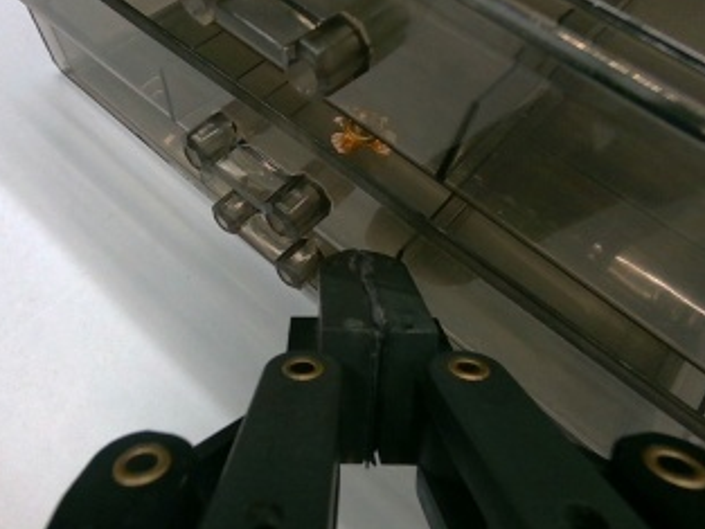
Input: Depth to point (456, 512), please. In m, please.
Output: Point (456, 512) sits about 0.066 m away.
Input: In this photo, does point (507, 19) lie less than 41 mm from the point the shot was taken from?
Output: no
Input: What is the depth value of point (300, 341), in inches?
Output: Looks like 3.2 in.
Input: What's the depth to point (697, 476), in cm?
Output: It's about 5.7 cm away.
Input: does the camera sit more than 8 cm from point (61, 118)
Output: yes
